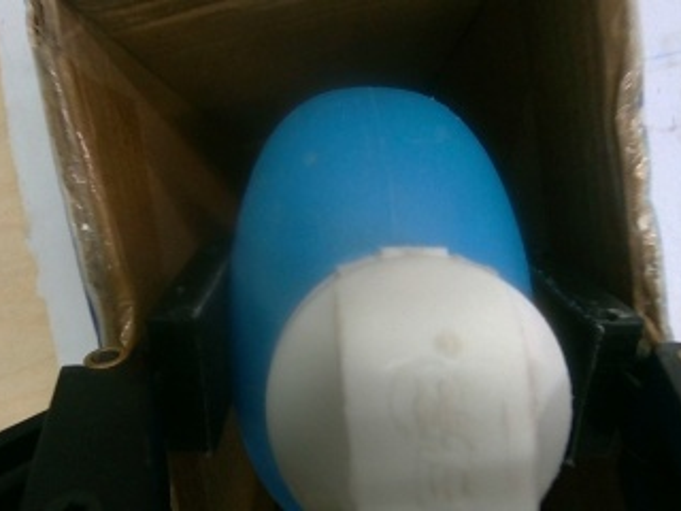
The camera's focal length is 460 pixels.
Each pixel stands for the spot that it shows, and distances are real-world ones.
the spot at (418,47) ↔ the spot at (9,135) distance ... 10.2 in
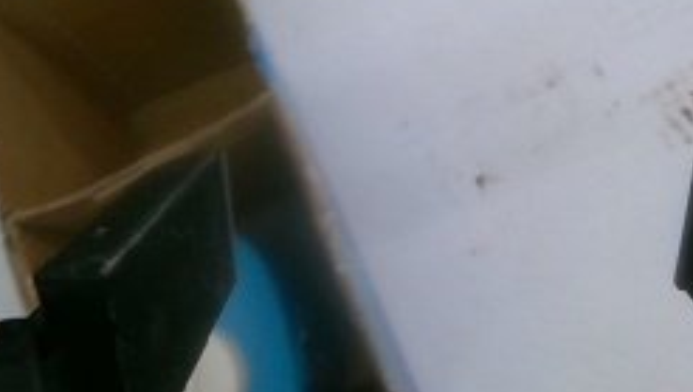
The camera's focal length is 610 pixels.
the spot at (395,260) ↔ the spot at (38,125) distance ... 7.7 in
